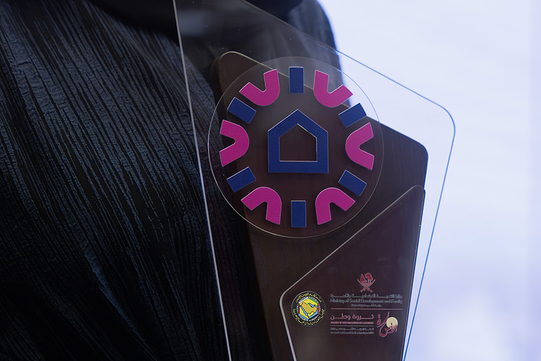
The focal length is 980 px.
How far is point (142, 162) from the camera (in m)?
0.623
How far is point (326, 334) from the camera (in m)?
0.623
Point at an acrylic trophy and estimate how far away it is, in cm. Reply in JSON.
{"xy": [311, 226], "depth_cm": 62.7}
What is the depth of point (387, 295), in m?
0.638
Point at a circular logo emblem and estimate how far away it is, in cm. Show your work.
Pixel: (296, 146)
Endpoints: (259, 64), (331, 230)
Size in the image = sqrt((331 - 259)**2 + (230 - 64)**2) = 181 px
Real size ~ 11.4 cm
Distance from the camera = focal length * real size / size in the image = 980 * 11.4 / 181 = 61.7 cm
